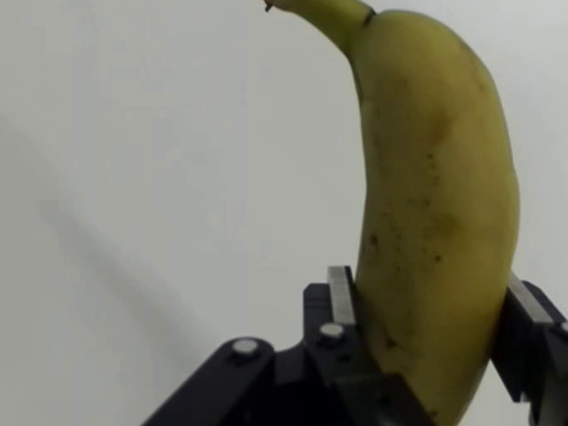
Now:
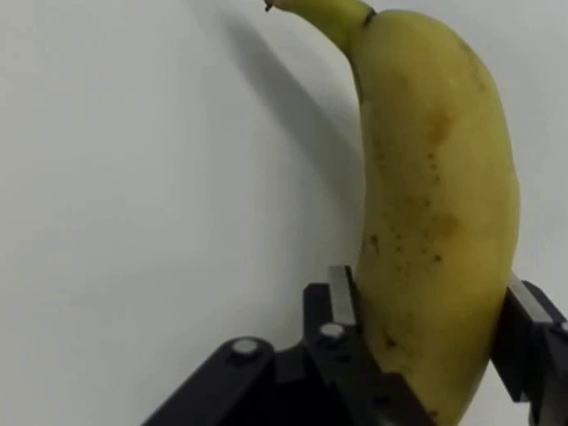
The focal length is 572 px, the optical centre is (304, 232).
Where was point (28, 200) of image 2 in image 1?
[134, 231]
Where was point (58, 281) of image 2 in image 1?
[149, 283]
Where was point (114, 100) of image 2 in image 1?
[190, 171]
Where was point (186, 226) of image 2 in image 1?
[232, 248]
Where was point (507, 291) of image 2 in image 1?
on the gripper
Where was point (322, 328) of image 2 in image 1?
on the gripper
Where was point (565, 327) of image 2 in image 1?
on the gripper
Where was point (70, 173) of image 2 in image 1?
[161, 214]
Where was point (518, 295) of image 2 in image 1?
on the gripper
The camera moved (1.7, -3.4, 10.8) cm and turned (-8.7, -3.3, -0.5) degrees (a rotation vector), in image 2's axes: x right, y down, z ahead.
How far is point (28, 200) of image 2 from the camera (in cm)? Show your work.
In image 1: (134, 231)
Lens distortion: small
Without the rotation = (134, 231) rotated by (8.7, 3.3, 0.5) degrees = (168, 143)
Shift in x = 168 − 28 = 140 px
Pixels from centre = 168 − 304 = -136 px
Depth = (focal length × move right − pixels from centre × move ahead) / shift = (572 × 1.7 − (-136) × 10.8) / 140 = (972.4 − (-1468.8)) / 140 = 2441.2 / 140 = 17.4 cm
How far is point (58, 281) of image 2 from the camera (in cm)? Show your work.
In image 1: (149, 283)
Lens distortion: small
Without the rotation = (149, 283) rotated by (8.7, 3.3, 0.5) degrees = (184, 195)
Shift in x = 184 − 58 = 126 px
Pixels from centre = 184 − 304 = -120 px
Depth = (focal length × move right − pixels from centre × move ahead) / shift = (572 × 1.7 − (-120) × 10.8) / 126 = (972.4 − (-1296)) / 126 = 2268.4 / 126 = 18.0 cm
